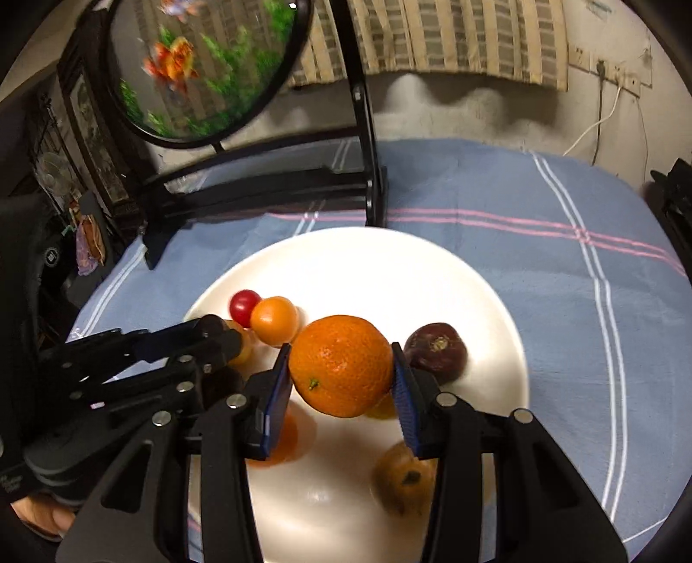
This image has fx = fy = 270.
(1) What depth would a depth sensor at the camera report for point [431, 229]? In cm, please. Leave out the unit.
Solution: 24.1
(2) What depth would a depth sensor at the camera report for the large orange @ [342, 366]? In cm, please. Leave out the unit.
Solution: 9.1
(3) What depth would a depth sensor at the camera report for the brownish-orange fruit @ [405, 481]? In cm, please. Leave out the unit.
Solution: 9.8
(4) What depth would a depth sensor at the camera report for the pale stem scar @ [439, 342]? In cm, please. Leave out the unit.
Solution: 15.1
(5) What depth would a depth sensor at the camera report for point [182, 83]? In cm, please. Leave out the unit.
Solution: 18.9
